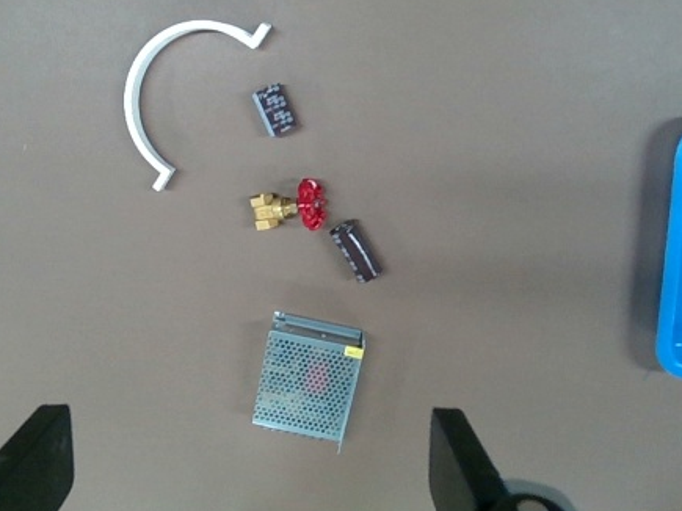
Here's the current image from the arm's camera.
(1) Where's the red valve relative to the claw, left or right?
Solution: right
(2) What's the end-effector-frame vertical offset between the gripper's line and the red valve? Use inches. A rough figure will do. Positive means down.
Solution: -2
